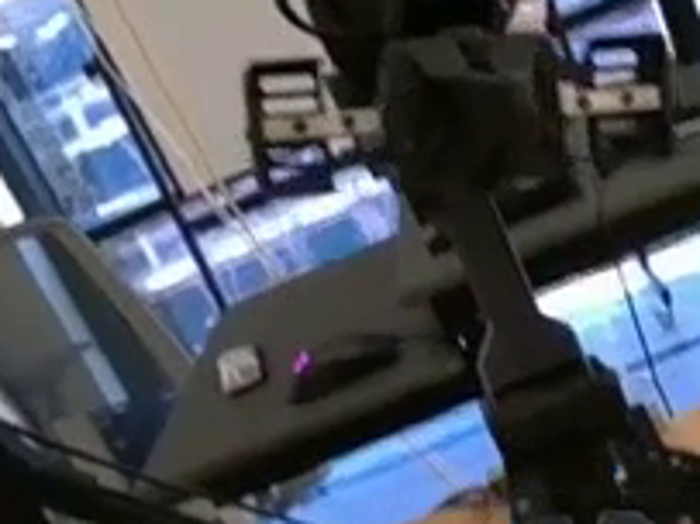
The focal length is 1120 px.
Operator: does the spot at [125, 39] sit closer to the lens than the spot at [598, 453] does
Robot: no
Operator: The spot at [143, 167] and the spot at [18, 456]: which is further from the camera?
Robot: the spot at [143, 167]
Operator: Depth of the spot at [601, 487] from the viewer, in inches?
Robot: 28.6 inches
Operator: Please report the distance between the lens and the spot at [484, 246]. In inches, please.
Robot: 29.5 inches
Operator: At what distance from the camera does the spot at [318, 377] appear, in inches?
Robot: 44.9 inches
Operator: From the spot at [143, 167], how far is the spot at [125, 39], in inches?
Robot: 17.2 inches
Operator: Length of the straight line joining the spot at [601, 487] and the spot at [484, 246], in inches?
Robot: 7.1 inches
